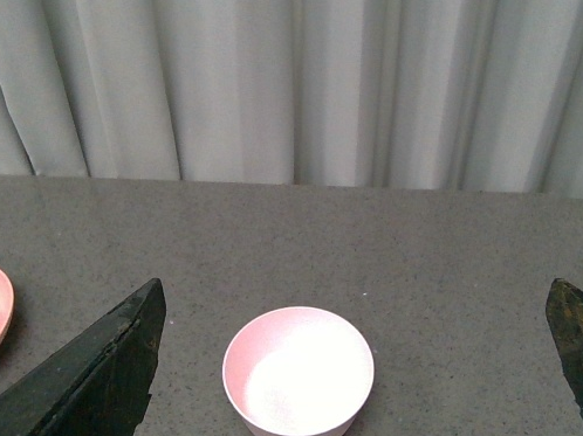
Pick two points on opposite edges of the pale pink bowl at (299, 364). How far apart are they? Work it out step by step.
Physical size ≈ 12.4 cm
Edge pixels: (247, 323), (349, 426)
Apparent size = √((349 − 247)² + (426 − 323)²) = 145 px
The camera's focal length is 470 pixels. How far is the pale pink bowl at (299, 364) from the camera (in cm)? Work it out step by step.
Distance from the camera = focal length × physical size / apparent size = 470 × 12.4 / 145 = 40.2 cm
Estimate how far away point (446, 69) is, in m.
0.63
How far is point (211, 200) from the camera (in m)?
0.68
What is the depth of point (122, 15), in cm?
58.4
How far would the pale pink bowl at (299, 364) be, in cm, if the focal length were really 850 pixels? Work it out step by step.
Distance from the camera = focal length × physical size / apparent size = 850 × 12.4 / 145 = 72.7 cm
